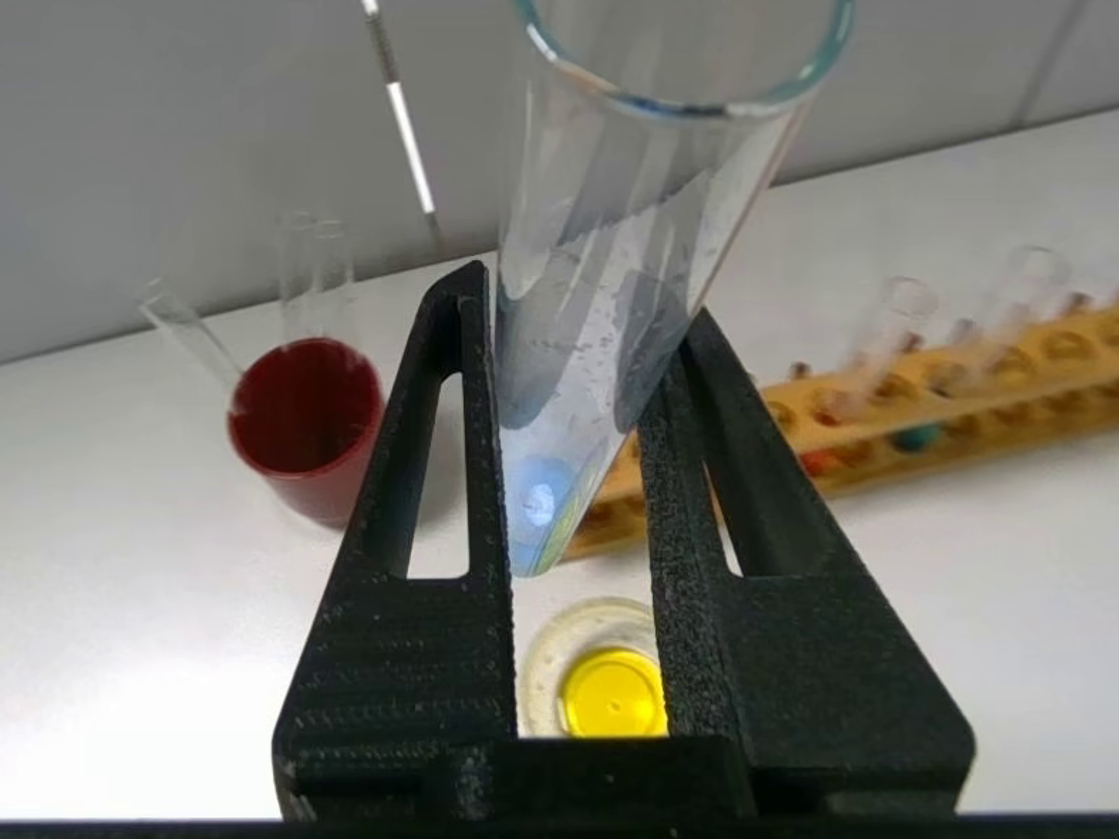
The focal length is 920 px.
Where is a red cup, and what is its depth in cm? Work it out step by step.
Pixel: (307, 391)
Edges: (280, 495), (327, 338)
Span in pixels = sqrt((327 - 280)^2 + (495 - 338)^2) = 164 px
Physical span: about 8.9 cm
Depth = focal length * physical span / span in pixels = 920 * 8.9 / 164 = 49.9 cm
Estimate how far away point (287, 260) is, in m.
0.61
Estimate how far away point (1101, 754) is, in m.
0.43
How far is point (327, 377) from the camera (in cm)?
51.6
